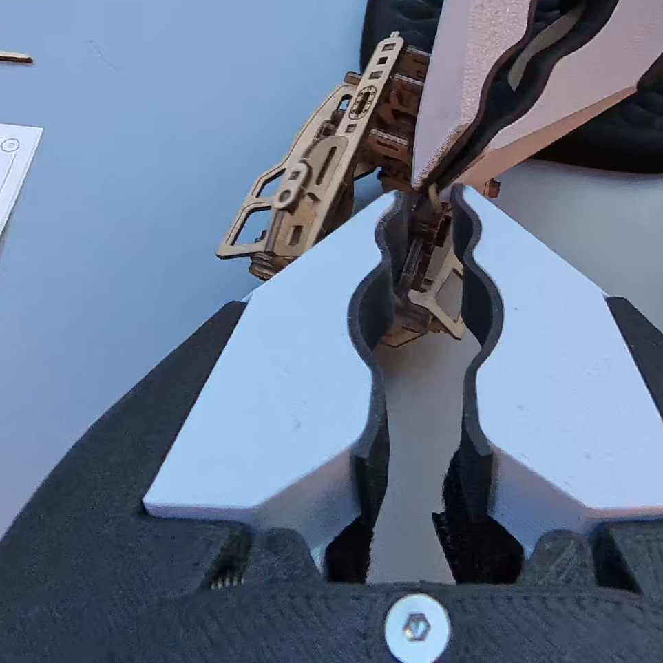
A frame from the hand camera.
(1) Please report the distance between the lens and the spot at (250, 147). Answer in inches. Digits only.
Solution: 9.4
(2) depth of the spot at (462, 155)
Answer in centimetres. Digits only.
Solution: 14.2
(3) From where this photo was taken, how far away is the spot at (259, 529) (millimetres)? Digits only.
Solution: 70
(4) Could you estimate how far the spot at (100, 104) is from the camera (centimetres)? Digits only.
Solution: 24.5
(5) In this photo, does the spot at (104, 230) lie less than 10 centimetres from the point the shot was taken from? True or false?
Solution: False
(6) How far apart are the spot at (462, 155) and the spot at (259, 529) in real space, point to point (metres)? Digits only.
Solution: 0.109
